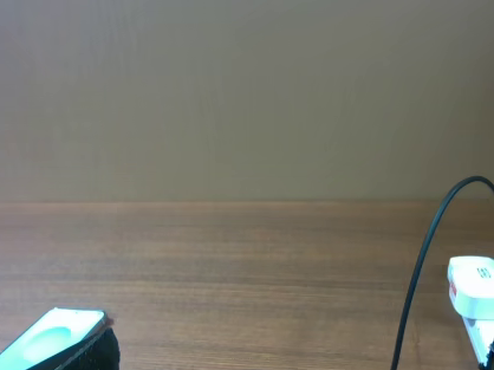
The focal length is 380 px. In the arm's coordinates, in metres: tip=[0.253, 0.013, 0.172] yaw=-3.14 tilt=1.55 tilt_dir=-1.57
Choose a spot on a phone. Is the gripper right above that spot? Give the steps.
Phone: pixel (64, 325)
Going straight down, the gripper lands: below the image
Offset right in the image ≈ -0.245 m
Offset up in the image ≈ 0.217 m
Image right, in the arm's axes = (cos(yaw), sin(yaw)) = (cos(-3.14), sin(-3.14)) = (-1.000, -0.002)
Image up, in the arm's axes = (-sin(yaw), cos(yaw)) = (0.002, -1.000)
Move = offset right × image right + offset up × image up = -0.245 × (-1.000, -0.002) + 0.217 × (0.002, -1.000) = (0.245, -0.217) m
New position = tip + move = (0.253, 0.013) + (0.245, -0.217) = (0.498, -0.204) m
Distance to move = √(0.245² + (-0.217)²) = 0.327 m
Lined up (within 0.02 m)? 0.327 ≥ 0.02, so no
